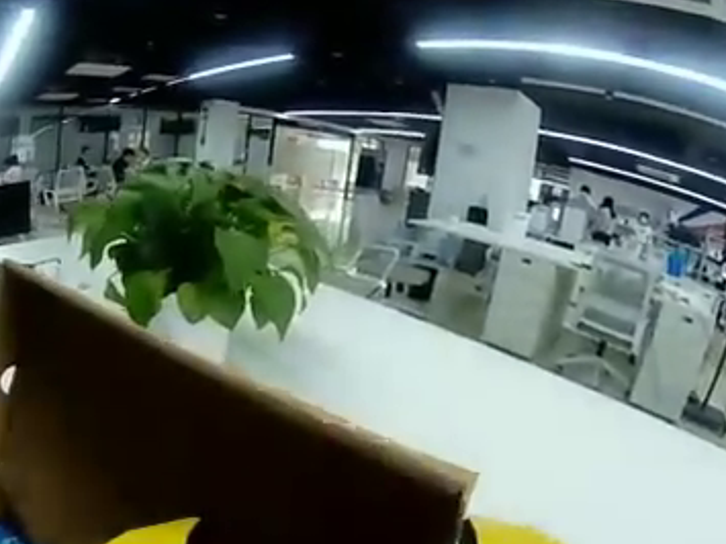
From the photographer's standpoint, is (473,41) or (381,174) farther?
(381,174)

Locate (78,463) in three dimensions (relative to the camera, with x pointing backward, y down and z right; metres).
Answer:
(-0.150, 0.083, -0.129)

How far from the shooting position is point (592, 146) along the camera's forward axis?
546.6 centimetres

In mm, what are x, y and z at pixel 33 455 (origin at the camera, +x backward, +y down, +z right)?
(-177, 99, -189)

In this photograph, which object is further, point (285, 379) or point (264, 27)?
point (264, 27)

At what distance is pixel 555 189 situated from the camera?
570.3 cm

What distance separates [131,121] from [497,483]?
723.8 cm

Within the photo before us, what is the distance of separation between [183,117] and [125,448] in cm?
712.1

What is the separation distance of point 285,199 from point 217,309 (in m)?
0.178

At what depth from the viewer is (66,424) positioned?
15.9 cm

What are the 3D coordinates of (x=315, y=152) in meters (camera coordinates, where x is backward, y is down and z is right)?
(-5.960, -1.715, -0.639)

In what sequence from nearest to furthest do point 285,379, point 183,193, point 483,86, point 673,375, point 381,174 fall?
point 183,193 < point 285,379 < point 673,375 < point 483,86 < point 381,174

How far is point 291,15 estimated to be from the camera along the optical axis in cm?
389.7

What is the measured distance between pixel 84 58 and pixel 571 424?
652.6 cm

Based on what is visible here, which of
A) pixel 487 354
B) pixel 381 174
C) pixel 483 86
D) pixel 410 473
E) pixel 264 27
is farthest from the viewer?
pixel 381 174

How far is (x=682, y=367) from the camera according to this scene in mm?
2146

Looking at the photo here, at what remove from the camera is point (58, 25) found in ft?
11.212

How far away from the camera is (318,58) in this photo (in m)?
5.085

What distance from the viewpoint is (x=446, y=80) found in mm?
5354

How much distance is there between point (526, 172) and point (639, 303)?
11.254 ft

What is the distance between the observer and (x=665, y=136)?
4.632m

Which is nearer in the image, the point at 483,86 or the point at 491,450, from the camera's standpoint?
the point at 491,450

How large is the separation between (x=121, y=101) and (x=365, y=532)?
7415 millimetres
